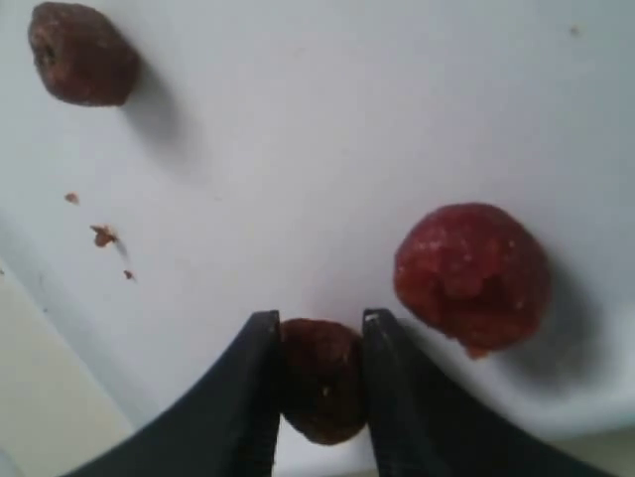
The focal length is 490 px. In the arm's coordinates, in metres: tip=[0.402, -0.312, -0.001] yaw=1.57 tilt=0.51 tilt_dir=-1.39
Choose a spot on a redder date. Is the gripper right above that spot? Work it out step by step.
Redder date: at (471, 273)
Spot straight below the gripper: (322, 346)
Offset right in the picture ≈ 0.033 m
Offset up in the picture ≈ 0.035 m
Picture right, in the arm's axes = (cos(yaw), sin(yaw)) = (cos(1.57), sin(1.57)) = (0.001, 1.000)
Picture up, in the arm's axes = (-sin(yaw), cos(yaw)) = (-1.000, 0.001)
Move = offset right · picture right + offset up · picture up = 0.033 · (0.001, 1.000) + 0.035 · (-1.000, 0.001) = (-0.035, 0.033) m
New position = tip + move = (0.402, -0.312) + (-0.035, 0.033) = (0.367, -0.279) m
Length of the move = √((-0.035)² + 0.033²) = 0.048 m
Lined up (within 0.02 m)? 0.048 ≥ 0.02, so no
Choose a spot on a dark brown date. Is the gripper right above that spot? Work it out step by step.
Dark brown date: at (319, 379)
Spot straight below the gripper: (322, 346)
Offset right in the picture ≈ 0.006 m
Offset up in the picture ≈ 0.003 m
Picture right, in the arm's axes = (cos(yaw), sin(yaw)) = (cos(1.57), sin(1.57)) = (0.001, 1.000)
Picture up, in the arm's axes = (-sin(yaw), cos(yaw)) = (-1.000, 0.001)
Move = offset right · picture right + offset up · picture up = 0.006 · (0.001, 1.000) + 0.003 · (-1.000, 0.001) = (-0.003, 0.006) m
New position = tip + move = (0.402, -0.312) + (-0.003, 0.006) = (0.399, -0.306) m
Length of the move = √((-0.003)² + 0.006²) = 0.007 m
Lined up (within 0.02 m)? 0.007 < 0.02, so yes
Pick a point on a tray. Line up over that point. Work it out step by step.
Tray: at (327, 119)
Spot straight below the gripper: (322, 346)
Offset right in the picture ≈ -0.007 m
Offset up in the picture ≈ 0.052 m
Picture right, in the arm's axes = (cos(yaw), sin(yaw)) = (cos(1.57), sin(1.57)) = (0.001, 1.000)
Picture up, in the arm's axes = (-sin(yaw), cos(yaw)) = (-1.000, 0.001)
Move = offset right · picture right + offset up · picture up = -0.007 · (0.001, 1.000) + 0.052 · (-1.000, 0.001) = (-0.052, -0.007) m
New position = tip + move = (0.402, -0.312) + (-0.052, -0.007) = (0.350, -0.319) m
Length of the move = √((-0.052)² + (-0.007)²) = 0.052 m
Lined up before moving (within 0.02 m)? 0.052 ≥ 0.02, so no
